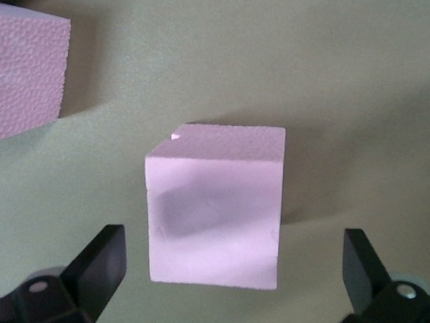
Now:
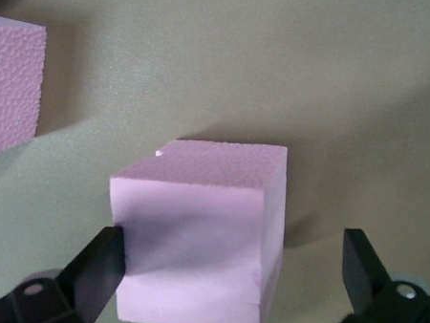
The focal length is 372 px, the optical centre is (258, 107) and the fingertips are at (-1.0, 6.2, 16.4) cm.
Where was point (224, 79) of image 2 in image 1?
[229, 70]
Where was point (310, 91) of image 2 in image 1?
[306, 81]
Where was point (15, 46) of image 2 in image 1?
[45, 36]
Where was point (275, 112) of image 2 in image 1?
[275, 99]
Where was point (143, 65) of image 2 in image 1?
[157, 55]
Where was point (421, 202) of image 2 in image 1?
[418, 185]
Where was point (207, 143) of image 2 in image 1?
[214, 126]
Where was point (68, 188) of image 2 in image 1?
[87, 165]
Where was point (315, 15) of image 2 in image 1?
[312, 14]
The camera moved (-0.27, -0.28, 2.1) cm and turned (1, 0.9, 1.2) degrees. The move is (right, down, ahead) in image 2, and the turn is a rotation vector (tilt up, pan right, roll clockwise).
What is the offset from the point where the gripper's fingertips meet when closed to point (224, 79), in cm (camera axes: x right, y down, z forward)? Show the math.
In image 1: (229, 70)
Lens distortion: small
Corrected for the turn = (229, 70) rotated by (-1, -0.9, -1.2) degrees = (222, 77)
Parallax in x = 222 - 224 = -2 px, too small to triangulate
Depth ≈ 18.6 cm
Right of the camera = (x - centre x) × depth / focal length = (224 - 258) × 18.6 / 372 = -1.7 cm
Down from the camera = (y - centre y) × depth / focal length = (79 - 107) × 18.6 / 372 = -1.4 cm
From the fingertips = (right, down, depth) - fingertips = (-1.7, -1.4, 18.6) - (-1.0, 6.2, 16.4) = (-0.7, -7.6, 2.2) cm
Between the fingers? no
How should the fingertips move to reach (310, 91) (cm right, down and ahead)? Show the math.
In image 1: (306, 81)
Lens distortion: small
Corrected for the turn = (306, 81) rotated by (-1, -0.9, -1.2) degrees = (300, 87)
Parallax in x = 300 - 310 = -10 px
Pixels from centre = 300 - 258 = 42 px
Depth = (focal length × move right - pixels from centre × move ahead) / parallax = (372 × (-0.27) - 42 × 2.1) / (-10) = (-100.44 - 88.2) / (-10) = -188.64 / (-10) = 18.9 cm
Right of the camera = (x - centre x) × depth / focal length = (310 - 258) × 18.9 / 372 = 2.6 cm
Down from the camera = (y - centre y) × depth / focal length = (91 - 107) × 18.9 / 372 = -0.8 cm
From the fingertips = (right, down, depth) - fingertips = (2.6, -0.8, 18.9) - (-1.0, 6.2, 16.4) = (3.6, -7.0, 2.5) cm
Between the fingers? no
